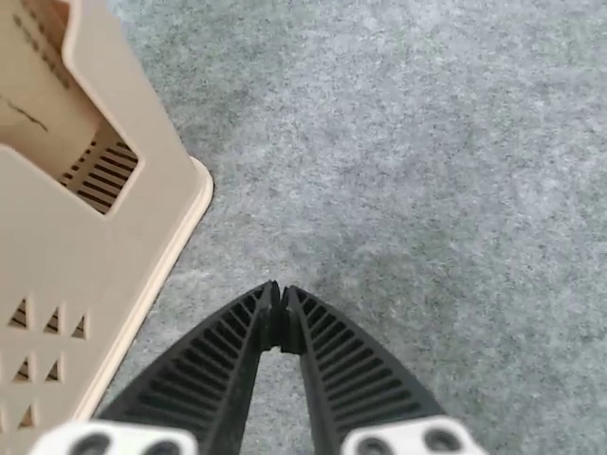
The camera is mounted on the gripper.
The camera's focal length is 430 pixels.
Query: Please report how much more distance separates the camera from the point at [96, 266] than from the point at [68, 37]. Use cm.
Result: 4.3 cm
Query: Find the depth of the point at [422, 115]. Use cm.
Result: 20.9 cm
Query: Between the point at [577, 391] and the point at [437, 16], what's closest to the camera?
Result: The point at [577, 391]
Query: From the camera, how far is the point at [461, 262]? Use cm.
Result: 18.2 cm
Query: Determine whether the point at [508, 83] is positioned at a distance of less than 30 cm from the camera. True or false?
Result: True
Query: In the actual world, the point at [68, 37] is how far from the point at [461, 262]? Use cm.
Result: 15.7 cm
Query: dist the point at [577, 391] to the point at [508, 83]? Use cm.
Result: 14.3 cm
